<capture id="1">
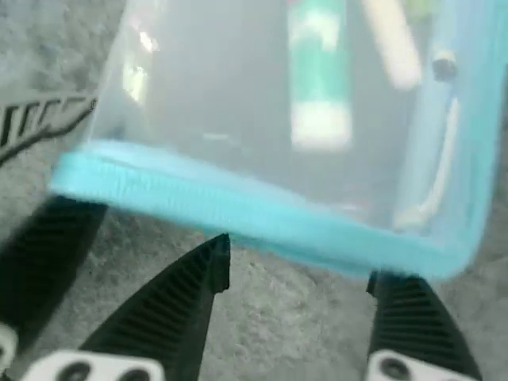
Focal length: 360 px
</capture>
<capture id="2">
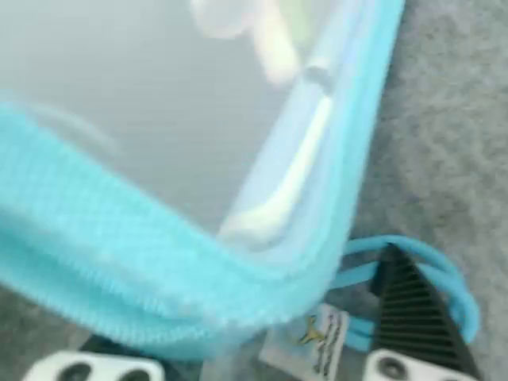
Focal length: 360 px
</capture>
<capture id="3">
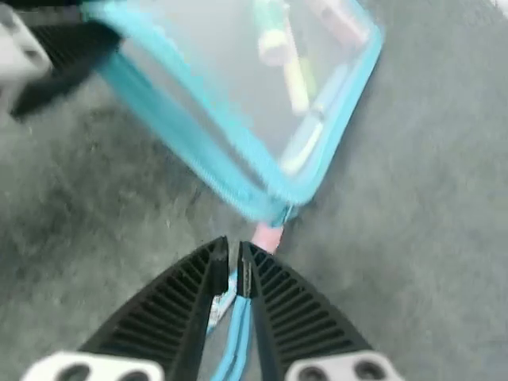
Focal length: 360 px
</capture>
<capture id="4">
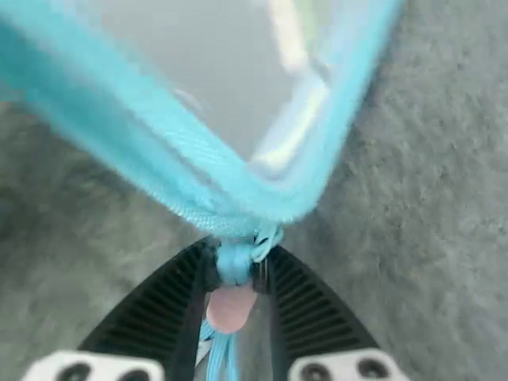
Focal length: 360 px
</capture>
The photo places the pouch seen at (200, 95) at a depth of 0.211 m.
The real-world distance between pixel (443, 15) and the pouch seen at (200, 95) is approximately 0.179 m.
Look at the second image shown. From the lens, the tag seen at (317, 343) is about 0.142 m away.
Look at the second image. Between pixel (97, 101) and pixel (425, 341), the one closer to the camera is pixel (425, 341).
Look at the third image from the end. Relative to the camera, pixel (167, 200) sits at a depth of 0.153 m.
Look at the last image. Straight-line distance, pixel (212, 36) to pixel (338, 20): 0.082 m.
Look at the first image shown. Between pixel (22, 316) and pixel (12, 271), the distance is 0.013 m.
